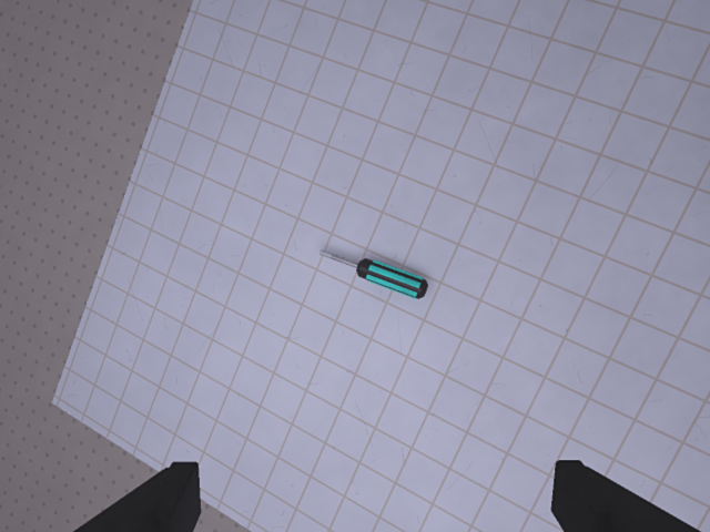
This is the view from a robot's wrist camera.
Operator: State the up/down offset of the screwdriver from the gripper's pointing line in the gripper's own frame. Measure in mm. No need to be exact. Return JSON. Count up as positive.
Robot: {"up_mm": 8}
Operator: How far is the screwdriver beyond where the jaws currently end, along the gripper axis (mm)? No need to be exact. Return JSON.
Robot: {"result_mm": 231}
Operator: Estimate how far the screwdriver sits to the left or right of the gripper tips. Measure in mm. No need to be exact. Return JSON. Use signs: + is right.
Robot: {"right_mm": 22}
